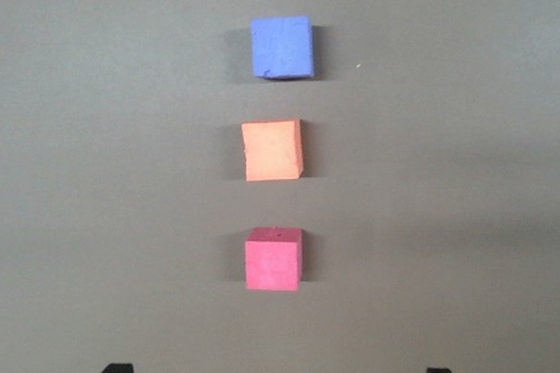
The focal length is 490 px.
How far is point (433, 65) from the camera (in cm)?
56.3
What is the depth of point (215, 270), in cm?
63.6
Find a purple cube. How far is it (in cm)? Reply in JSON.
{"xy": [283, 46], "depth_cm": 51.5}
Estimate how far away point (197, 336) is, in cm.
65.9
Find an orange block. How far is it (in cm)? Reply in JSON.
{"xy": [272, 150], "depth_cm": 53.6}
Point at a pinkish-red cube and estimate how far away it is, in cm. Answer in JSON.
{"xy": [272, 258], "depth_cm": 56.8}
